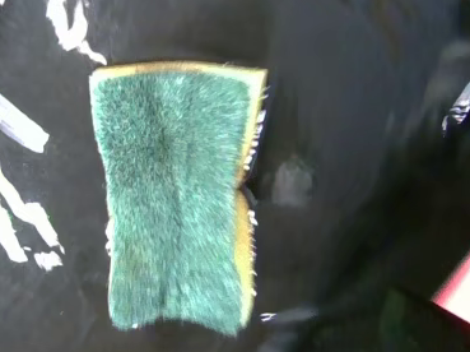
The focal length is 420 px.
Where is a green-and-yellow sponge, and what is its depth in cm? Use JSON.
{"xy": [178, 194], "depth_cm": 13.3}
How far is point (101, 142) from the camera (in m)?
0.134
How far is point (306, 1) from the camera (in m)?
0.138
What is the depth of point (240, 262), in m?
0.136
